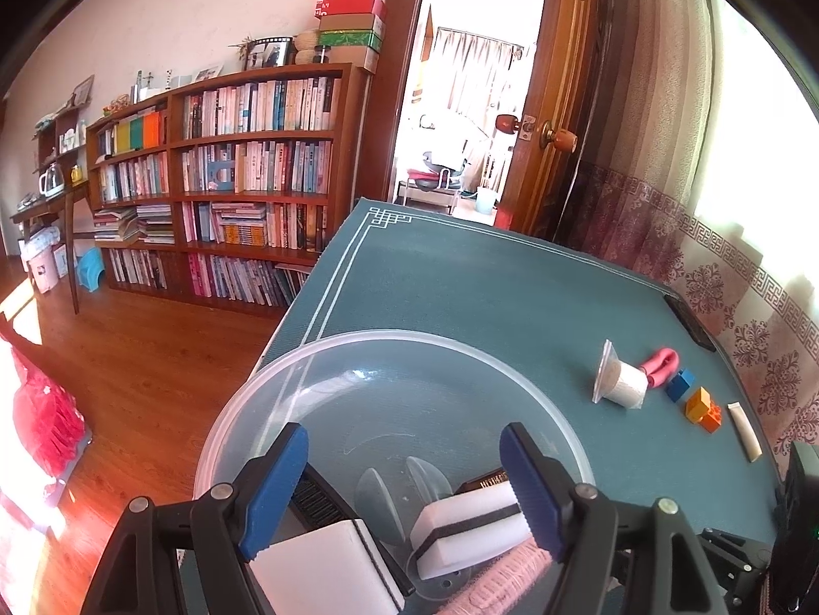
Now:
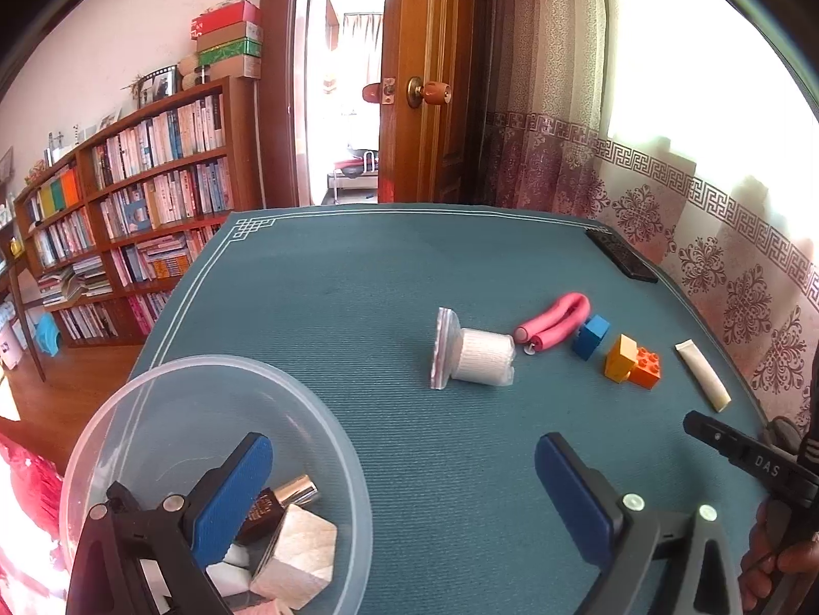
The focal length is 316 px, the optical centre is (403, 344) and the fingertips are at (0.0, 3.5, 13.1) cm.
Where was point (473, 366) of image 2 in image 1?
[623, 389]
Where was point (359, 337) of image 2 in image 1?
[527, 347]
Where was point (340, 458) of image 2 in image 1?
[571, 448]
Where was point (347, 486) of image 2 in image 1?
[578, 471]
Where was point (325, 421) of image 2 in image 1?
[554, 415]
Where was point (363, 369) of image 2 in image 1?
[538, 374]
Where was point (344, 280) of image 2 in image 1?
[496, 293]
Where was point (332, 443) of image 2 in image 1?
[563, 434]
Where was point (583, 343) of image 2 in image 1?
[675, 388]
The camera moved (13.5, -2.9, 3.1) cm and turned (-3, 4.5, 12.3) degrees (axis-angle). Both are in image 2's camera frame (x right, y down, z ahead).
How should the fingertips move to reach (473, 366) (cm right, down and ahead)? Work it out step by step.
Match in image 1: (623, 389)
Lens distortion: too large to triangulate
Depth ≈ 22.1 cm
Right of the camera = (x − centre x) × depth / focal length = (473 − 403) × 22.1 / 316 = 4.9 cm
Down from the camera = (y − centre y) × depth / focal length = (366 − 344) × 22.1 / 316 = 1.5 cm
Offset = (right, down, depth) − fingertips = (4.9, 1.5, 22.1) − (0.0, 3.5, 13.1) = (4.9, -2.0, 9.0) cm
Would closing now pinch that exact spot? no
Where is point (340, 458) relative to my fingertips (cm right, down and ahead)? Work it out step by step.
Match in image 1: (571, 448)
Lens distortion: too large to triangulate
Depth ≈ 15.5 cm
Right of the camera ≈ -3.3 cm
Down from the camera ≈ 5.9 cm
Offset = (right, down, depth) − fingertips = (-3.3, 5.9, 15.5) − (0.0, 3.5, 13.1) = (-3.3, 2.4, 2.4) cm
Would closing now pinch that exact spot? no
